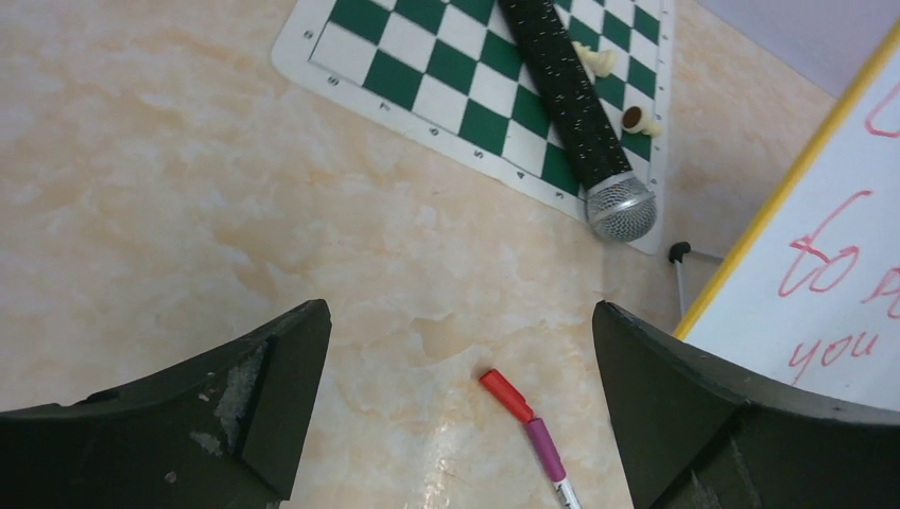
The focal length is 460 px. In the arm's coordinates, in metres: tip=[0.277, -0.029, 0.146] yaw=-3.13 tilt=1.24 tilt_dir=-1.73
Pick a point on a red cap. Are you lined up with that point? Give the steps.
Red cap: at (491, 379)
Where the gripper would land if lowered straight down: (356, 356)
Offset right in the picture ≈ 0.084 m
Offset up in the picture ≈ -0.011 m
Picture right, in the arm's axes = (cos(yaw), sin(yaw)) = (cos(-3.13), sin(-3.13)) = (-1.000, -0.012)
Picture up, in the arm's axes = (-sin(yaw), cos(yaw)) = (0.012, -1.000)
Move = offset right · picture right + offset up · picture up = 0.084 · (-1.000, -0.012) + (-0.011) · (0.012, -1.000) = (-0.084, 0.010) m
Goal = tip + move = (0.277, -0.029) + (-0.084, 0.010) = (0.193, -0.019) m
Length of the move = √((-0.084)² + 0.010²) = 0.085 m
Lined up (within 0.02 m)? 0.085 ≥ 0.02, so no
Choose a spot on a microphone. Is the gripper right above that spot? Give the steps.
Microphone: at (620, 196)
Where the gripper would land if lowered straight down: (356, 356)
Offset right in the picture ≈ 0.172 m
Offset up in the picture ≈ 0.117 m
Picture right, in the arm's axes = (cos(yaw), sin(yaw)) = (cos(-3.13), sin(-3.13)) = (-1.000, -0.012)
Picture up, in the arm's axes = (-sin(yaw), cos(yaw)) = (0.012, -1.000)
Move = offset right · picture right + offset up · picture up = 0.172 · (-1.000, -0.012) + 0.117 · (0.012, -1.000) = (-0.171, -0.119) m
Goal = tip + move = (0.277, -0.029) + (-0.171, -0.119) = (0.106, -0.148) m
Length of the move = √((-0.171)² + (-0.119)²) = 0.208 m
Lined up (within 0.02 m)? 0.208 ≥ 0.02, so no
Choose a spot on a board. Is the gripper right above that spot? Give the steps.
Board: at (414, 60)
Where the gripper would land if lowered straight down: (356, 356)
Offset right in the picture ≈ 0.025 m
Offset up in the picture ≈ 0.211 m
Picture right, in the arm's axes = (cos(yaw), sin(yaw)) = (cos(-3.13), sin(-3.13)) = (-1.000, -0.012)
Picture up, in the arm's axes = (-sin(yaw), cos(yaw)) = (0.012, -1.000)
Move = offset right · picture right + offset up · picture up = 0.025 · (-1.000, -0.012) + 0.211 · (0.012, -1.000) = (-0.022, -0.211) m
Goal = tip + move = (0.277, -0.029) + (-0.022, -0.211) = (0.255, -0.240) m
Length of the move = √((-0.022)² + (-0.211)²) = 0.212 m
Lined up (within 0.02 m)? 0.212 ≥ 0.02, so no
